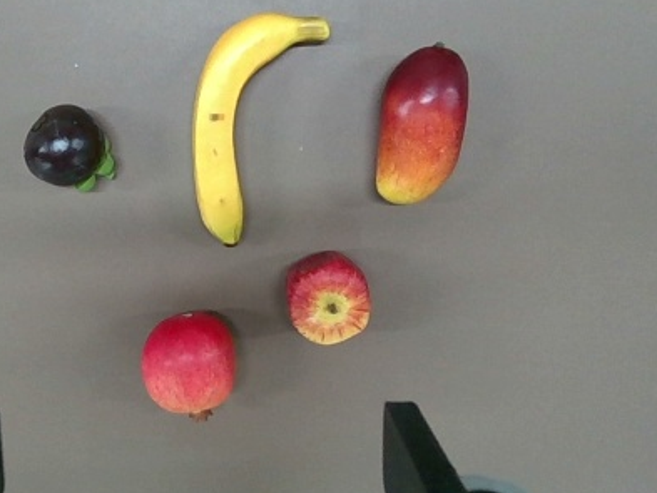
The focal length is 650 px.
Q: The gripper is over the apple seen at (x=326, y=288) and must go to the plain red fruit seen at (x=189, y=351). Which way across the image should it move, left or right?
A: Left
Q: After a left-right flip of the image, is the plain red fruit seen at (x=189, y=351) to the right or left of the apple?
A: Right
